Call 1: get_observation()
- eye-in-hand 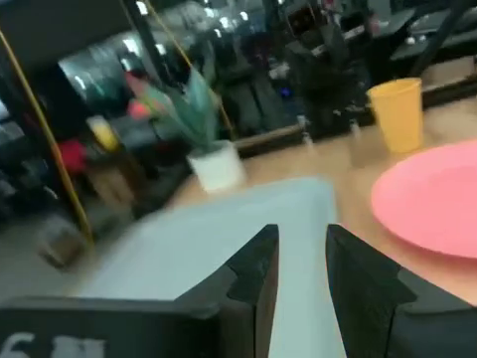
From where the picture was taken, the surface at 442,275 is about 28.3 cm away.
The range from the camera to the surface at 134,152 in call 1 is 214.7 cm.
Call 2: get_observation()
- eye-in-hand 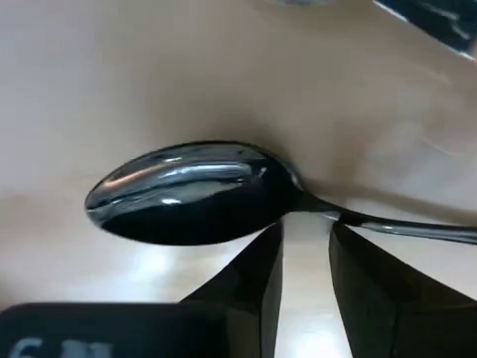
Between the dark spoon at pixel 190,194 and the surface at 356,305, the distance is 5.3 cm.
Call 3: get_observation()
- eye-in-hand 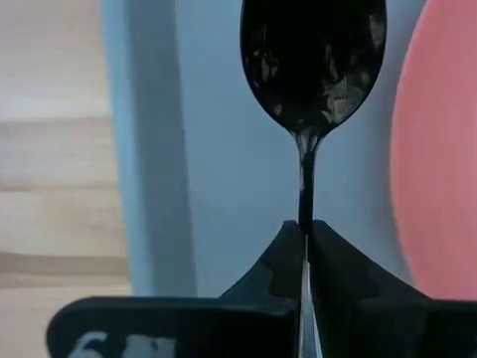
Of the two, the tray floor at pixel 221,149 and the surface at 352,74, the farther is the tray floor at pixel 221,149.
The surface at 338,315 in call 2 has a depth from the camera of 13.6 cm.
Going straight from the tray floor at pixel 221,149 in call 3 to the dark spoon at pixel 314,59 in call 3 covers 7.0 cm.
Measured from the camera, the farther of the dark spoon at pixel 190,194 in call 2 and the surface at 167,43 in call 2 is the dark spoon at pixel 190,194 in call 2.
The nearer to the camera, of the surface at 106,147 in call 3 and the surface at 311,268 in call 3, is the surface at 311,268 in call 3.
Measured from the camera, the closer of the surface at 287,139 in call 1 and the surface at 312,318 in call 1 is the surface at 312,318 in call 1.
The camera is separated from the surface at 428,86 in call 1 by 73.9 cm.
